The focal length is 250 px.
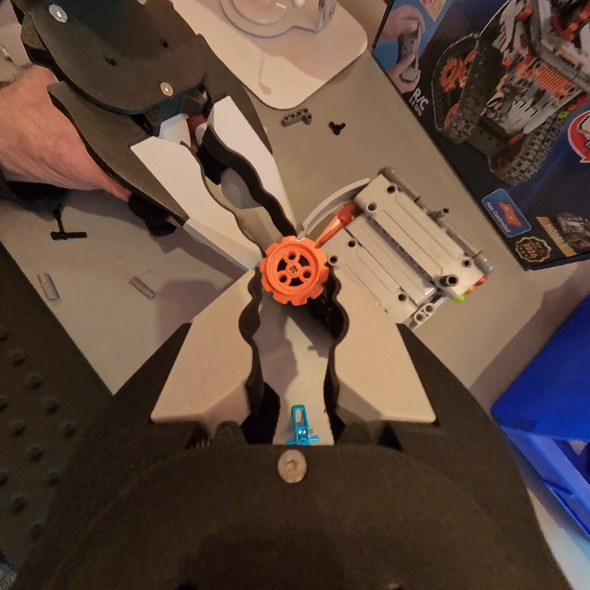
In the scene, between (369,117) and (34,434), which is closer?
(34,434)

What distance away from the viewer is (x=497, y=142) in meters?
0.24

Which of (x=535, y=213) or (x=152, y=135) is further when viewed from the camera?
(x=535, y=213)

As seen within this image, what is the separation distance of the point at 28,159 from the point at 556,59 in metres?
0.37

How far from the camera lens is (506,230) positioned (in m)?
0.28

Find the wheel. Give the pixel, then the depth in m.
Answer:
(293, 270), 0.142 m

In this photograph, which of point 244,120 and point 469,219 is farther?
point 469,219

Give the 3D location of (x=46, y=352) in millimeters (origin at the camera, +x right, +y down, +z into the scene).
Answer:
(-189, 44, 188)

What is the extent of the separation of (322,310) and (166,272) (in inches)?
5.79

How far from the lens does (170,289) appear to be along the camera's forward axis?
22.3 centimetres

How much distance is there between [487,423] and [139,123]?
0.19 metres

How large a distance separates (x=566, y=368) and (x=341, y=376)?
0.922 ft

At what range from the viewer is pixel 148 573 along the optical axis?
37 mm

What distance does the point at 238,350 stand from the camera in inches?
3.17

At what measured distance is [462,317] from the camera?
262mm

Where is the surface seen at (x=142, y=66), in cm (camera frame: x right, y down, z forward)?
(-7.4, -11.2, 12.1)

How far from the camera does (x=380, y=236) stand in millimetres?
163

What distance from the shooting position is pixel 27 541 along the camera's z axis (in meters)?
0.17
